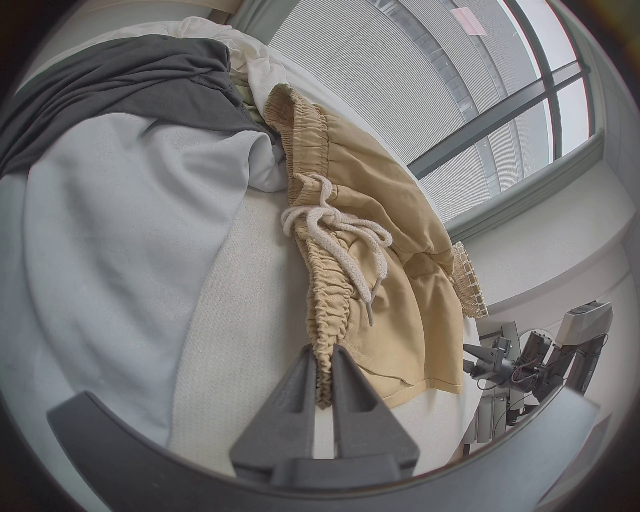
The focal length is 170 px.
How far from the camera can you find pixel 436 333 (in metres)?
0.18

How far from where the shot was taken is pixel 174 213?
0.07m

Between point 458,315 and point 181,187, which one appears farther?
point 458,315

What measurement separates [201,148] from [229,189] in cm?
3.3

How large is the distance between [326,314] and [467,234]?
2.14m

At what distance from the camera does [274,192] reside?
147mm

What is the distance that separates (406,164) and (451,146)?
1.276 feet

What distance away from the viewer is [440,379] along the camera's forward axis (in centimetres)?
16.1

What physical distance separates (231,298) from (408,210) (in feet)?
0.50

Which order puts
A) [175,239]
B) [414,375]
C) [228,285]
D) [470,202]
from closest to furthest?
1. [175,239]
2. [228,285]
3. [414,375]
4. [470,202]

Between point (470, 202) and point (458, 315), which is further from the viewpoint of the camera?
point (470, 202)

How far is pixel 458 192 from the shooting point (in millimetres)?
1259

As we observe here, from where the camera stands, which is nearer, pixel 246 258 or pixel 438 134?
pixel 246 258

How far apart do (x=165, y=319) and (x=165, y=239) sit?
0.04 meters

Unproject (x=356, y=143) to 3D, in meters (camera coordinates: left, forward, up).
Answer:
(-0.030, 0.124, 0.093)

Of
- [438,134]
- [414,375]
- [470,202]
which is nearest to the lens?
[414,375]

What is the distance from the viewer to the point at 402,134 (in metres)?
1.02

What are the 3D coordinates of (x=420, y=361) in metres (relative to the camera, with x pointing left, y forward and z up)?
(-0.111, 0.156, -0.116)

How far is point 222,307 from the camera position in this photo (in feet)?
0.28

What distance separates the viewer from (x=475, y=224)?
1.39 m

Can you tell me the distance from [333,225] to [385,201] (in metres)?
0.05

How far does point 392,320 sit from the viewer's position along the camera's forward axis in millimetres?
145

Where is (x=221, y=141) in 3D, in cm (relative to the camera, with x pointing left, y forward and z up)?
(6.7, 9.4, 7.9)
